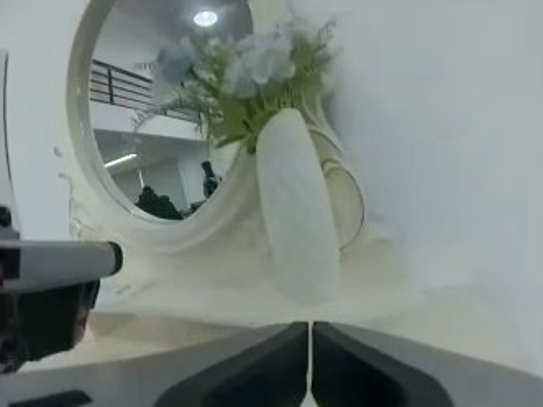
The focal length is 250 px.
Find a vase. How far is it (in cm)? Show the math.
Position in the image: (296, 204)
Opposite edges: (264, 214), (328, 201)
Apparent size = sqrt((328 - 264)**2 + (214 - 201)**2) = 65 px
Physical size ~ 6.4 cm
Distance = focal length * physical size / apparent size = 250 * 6.4 / 65 = 24.6 cm
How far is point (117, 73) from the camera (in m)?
0.418
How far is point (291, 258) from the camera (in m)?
0.235
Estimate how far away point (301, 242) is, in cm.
23.2
